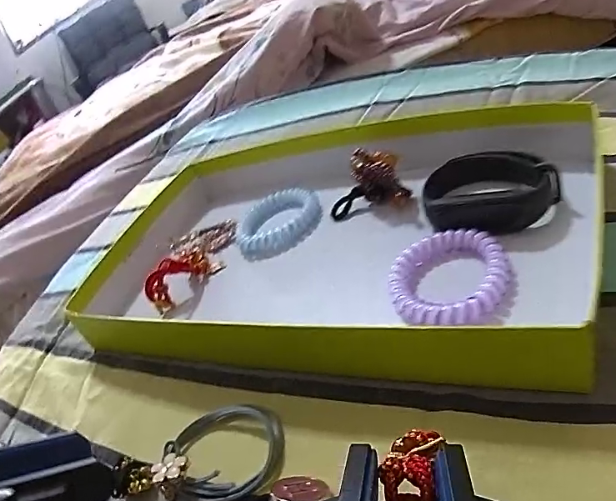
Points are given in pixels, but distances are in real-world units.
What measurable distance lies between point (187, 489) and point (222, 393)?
4.7cm

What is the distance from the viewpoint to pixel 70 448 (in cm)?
21.5

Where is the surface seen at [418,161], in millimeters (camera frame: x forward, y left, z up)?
(286, -61, 52)

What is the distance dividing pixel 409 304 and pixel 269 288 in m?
0.08

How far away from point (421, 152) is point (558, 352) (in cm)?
17.1

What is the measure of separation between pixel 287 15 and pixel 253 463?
2.576 feet

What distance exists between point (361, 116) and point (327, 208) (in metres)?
0.12

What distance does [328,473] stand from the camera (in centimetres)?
16.6

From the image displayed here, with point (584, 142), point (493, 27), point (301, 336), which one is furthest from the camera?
point (493, 27)

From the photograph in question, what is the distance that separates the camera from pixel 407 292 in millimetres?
208

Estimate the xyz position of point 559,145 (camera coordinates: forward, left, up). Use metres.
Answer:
(0.236, -0.125, 0.058)

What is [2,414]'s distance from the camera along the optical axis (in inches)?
11.54

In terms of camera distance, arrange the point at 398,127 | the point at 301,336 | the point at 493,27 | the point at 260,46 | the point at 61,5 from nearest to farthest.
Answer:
1. the point at 301,336
2. the point at 398,127
3. the point at 260,46
4. the point at 493,27
5. the point at 61,5

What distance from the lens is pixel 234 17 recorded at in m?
1.92

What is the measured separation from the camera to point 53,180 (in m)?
0.85

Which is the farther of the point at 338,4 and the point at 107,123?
the point at 107,123

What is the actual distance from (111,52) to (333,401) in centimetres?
282.5

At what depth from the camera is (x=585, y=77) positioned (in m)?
0.31

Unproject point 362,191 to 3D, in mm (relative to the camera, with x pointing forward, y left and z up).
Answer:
(276, -29, 32)

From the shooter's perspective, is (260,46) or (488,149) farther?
(260,46)

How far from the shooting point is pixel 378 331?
0.530 ft

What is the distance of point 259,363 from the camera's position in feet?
0.70

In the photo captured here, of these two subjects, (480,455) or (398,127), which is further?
(398,127)
